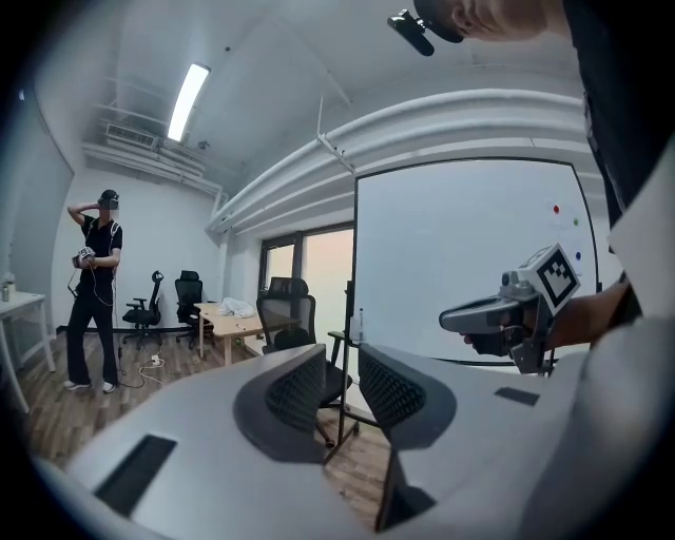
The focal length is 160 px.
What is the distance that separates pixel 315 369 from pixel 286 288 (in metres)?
1.275

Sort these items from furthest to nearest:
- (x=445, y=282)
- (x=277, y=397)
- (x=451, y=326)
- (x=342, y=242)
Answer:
(x=342, y=242) > (x=445, y=282) > (x=451, y=326) > (x=277, y=397)

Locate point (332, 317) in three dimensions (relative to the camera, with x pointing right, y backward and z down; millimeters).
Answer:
(-83, -1743, 554)

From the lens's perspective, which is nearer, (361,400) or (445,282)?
(445,282)

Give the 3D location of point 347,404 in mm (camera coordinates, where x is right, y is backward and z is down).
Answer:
(65, -1153, 1197)

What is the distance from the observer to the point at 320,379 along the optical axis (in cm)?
9.5

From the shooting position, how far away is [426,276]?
61.3 cm

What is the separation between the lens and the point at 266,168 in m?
2.038

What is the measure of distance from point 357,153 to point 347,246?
0.943 m

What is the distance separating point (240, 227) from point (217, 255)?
0.841m

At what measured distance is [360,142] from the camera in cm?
96.1

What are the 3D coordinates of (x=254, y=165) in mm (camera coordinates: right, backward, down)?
(-1501, -2317, -1828)

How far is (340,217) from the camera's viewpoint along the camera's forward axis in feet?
5.196

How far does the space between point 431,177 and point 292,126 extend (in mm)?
2243

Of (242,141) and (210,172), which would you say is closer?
(242,141)

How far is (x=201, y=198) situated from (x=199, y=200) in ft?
0.206

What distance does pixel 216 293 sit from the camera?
2.627 m

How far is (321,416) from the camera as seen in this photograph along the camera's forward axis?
1.045 metres

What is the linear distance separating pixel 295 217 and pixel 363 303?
1.414 metres

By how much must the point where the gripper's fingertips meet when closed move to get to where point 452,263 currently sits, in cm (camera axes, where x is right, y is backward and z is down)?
(44.5, -45.3, -7.6)

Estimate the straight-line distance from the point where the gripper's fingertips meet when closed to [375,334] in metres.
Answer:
0.661

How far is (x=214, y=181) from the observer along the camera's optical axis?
239.7cm

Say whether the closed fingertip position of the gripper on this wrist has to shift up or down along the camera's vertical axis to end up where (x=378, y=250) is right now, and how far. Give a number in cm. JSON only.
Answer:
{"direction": "up", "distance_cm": 13.9}

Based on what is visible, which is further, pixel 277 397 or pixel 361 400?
pixel 361 400

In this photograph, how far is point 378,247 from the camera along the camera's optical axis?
28.81 inches

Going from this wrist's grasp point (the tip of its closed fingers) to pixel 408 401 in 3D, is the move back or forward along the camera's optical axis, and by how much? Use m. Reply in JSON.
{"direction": "back", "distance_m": 0.050}

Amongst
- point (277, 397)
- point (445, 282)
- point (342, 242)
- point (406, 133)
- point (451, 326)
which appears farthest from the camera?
point (342, 242)
